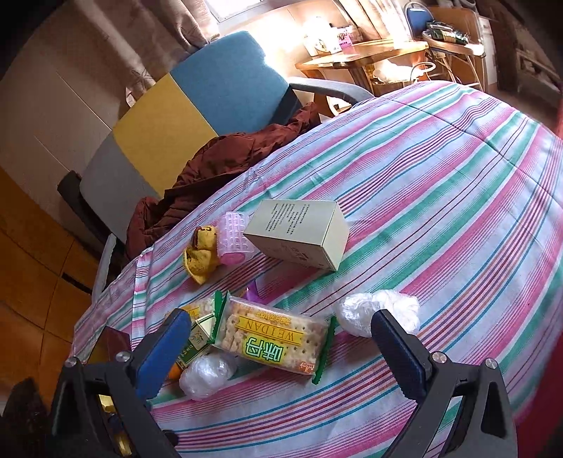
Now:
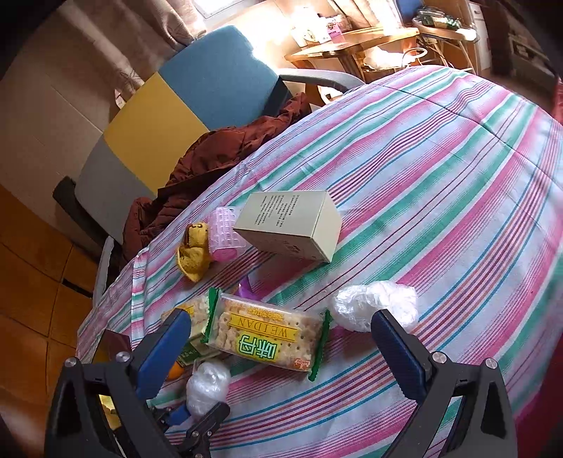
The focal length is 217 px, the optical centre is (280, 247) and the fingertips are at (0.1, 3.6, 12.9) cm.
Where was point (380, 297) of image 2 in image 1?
[385, 304]
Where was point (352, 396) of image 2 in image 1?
[354, 399]
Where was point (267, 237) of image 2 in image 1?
[277, 244]
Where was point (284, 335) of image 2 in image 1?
[291, 339]
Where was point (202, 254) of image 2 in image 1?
[210, 257]
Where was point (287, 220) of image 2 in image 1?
[298, 228]
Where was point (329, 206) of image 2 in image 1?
[339, 216]
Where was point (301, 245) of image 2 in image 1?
[310, 253]
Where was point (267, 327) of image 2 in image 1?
[274, 331]
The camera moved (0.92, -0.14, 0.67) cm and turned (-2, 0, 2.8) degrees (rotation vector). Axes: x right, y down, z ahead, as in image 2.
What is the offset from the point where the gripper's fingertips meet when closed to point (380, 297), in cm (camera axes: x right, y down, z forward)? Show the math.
Same point in image 1: (385, 304)
Lens distortion: too large to triangulate
Estimated depth ≈ 13.4 cm
Right of the camera ≈ 6.8 cm
Down from the camera ≈ 3.4 cm
Offset = (right, down, depth) − fingertips = (6.8, 3.4, 13.4) − (0.1, 3.6, 12.9) = (6.7, -0.2, 0.5) cm
Between the fingers? no
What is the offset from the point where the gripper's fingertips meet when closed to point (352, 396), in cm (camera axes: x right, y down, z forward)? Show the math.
Same point in image 1: (354, 399)
Lens distortion: too large to triangulate
Estimated depth ≈ 13.6 cm
Right of the camera ≈ 5.8 cm
Down from the camera ≈ 11.9 cm
Offset = (right, down, depth) − fingertips = (5.8, 11.9, 13.6) − (0.1, 3.6, 12.9) = (5.7, 8.3, 0.7) cm
Between the fingers? no
